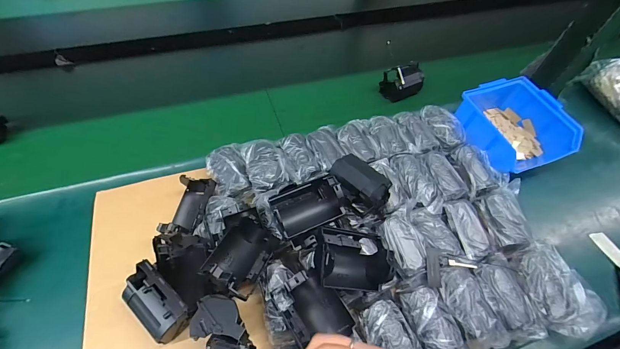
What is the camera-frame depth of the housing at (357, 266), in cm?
28.6
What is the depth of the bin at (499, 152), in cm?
43.7
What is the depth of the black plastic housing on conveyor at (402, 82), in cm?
51.3
